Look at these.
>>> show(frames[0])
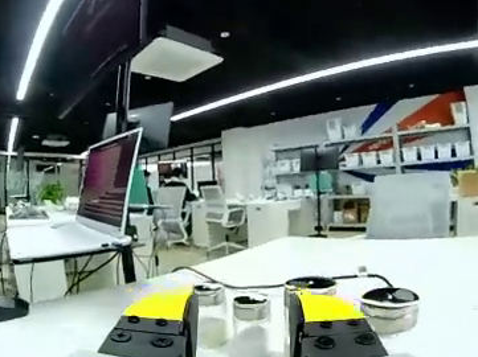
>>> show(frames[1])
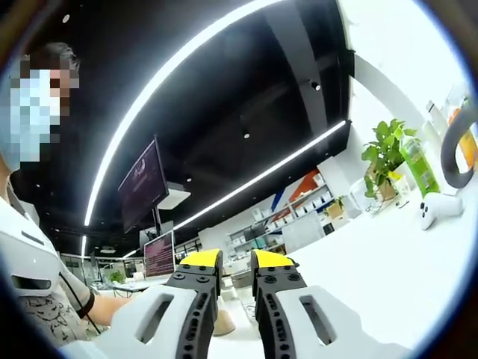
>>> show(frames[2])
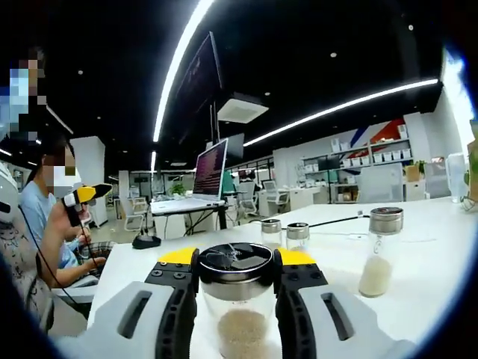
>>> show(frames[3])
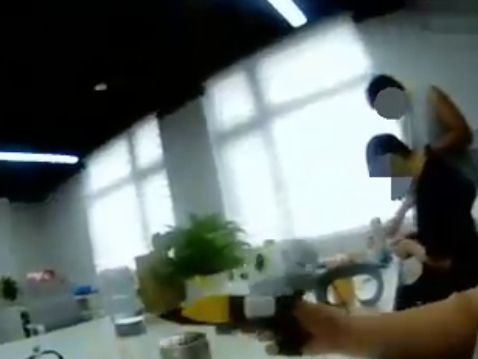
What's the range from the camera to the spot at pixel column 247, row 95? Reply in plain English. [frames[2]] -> 9.6 feet, roughly.
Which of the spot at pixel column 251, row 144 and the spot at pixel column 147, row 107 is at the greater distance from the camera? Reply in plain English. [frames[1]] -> I think the spot at pixel column 251, row 144.
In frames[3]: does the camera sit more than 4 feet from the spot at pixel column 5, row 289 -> Yes
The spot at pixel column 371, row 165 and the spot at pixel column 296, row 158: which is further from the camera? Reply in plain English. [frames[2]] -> The spot at pixel column 296, row 158 is more distant.
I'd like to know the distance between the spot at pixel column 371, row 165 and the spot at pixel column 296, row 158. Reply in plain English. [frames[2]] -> Close to 8.6 feet.
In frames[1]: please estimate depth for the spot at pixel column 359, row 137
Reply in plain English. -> Maybe 10.8 feet.
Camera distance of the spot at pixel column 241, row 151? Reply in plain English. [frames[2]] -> The camera is 6.4 feet from the spot at pixel column 241, row 151.
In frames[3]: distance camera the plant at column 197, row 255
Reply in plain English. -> I'd say 3.7 feet.
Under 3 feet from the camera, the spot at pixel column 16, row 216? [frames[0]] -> No
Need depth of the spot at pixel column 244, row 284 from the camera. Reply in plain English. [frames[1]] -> About 0.6 feet.
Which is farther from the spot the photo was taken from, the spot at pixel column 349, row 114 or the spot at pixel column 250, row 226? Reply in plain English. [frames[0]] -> The spot at pixel column 349, row 114.
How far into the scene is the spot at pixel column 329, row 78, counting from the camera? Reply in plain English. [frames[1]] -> Depth: 7.5 feet.
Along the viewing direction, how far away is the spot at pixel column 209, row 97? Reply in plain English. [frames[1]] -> Looks like 7.0 feet.
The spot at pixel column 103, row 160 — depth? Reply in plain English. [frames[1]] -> I'd say 5.6 feet.
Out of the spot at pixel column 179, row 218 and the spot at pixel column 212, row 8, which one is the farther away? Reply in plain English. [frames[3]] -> The more distant is the spot at pixel column 179, row 218.
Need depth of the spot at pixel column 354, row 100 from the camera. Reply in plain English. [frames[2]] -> Estimated at 7.7 feet.
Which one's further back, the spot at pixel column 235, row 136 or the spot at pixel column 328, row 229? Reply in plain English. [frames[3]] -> That's the spot at pixel column 235, row 136.
